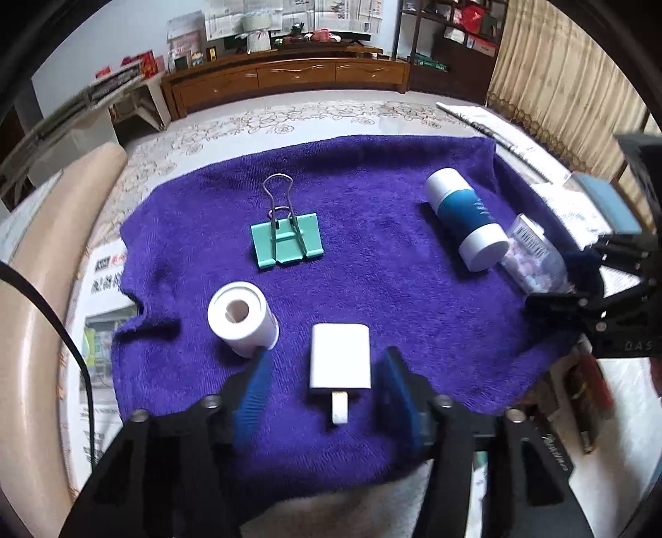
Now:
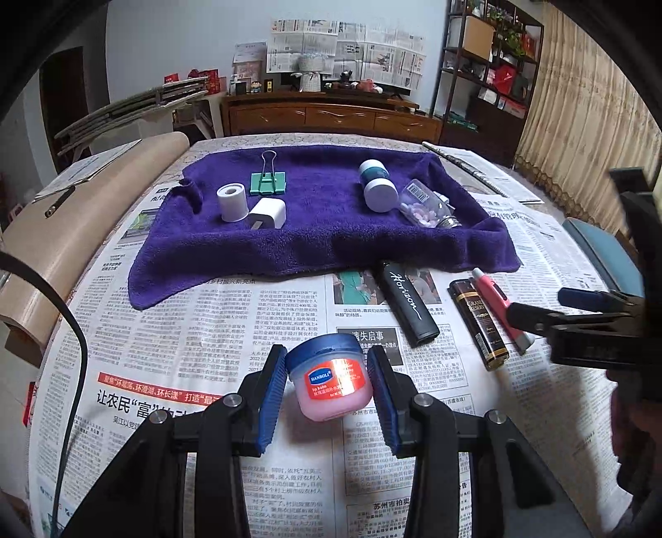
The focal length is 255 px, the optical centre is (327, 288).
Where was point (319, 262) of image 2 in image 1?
hidden
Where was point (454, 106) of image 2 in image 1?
[419, 47]
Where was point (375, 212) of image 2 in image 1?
[473, 273]
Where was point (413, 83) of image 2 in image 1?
[373, 27]
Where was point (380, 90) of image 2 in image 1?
[337, 38]
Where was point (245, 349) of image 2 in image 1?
out of view
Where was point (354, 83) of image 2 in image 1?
[308, 35]
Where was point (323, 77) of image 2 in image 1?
[272, 33]
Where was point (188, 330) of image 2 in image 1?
out of view
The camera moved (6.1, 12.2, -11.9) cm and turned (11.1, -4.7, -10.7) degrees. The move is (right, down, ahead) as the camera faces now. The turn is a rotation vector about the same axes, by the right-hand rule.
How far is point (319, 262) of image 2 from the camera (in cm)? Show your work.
In image 1: hidden, so can't triangulate
Estimated depth: about 19.3 cm
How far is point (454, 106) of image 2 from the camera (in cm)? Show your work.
In image 1: (419, 47)
Lens distortion: too large to triangulate
Estimated depth: about 187.7 cm
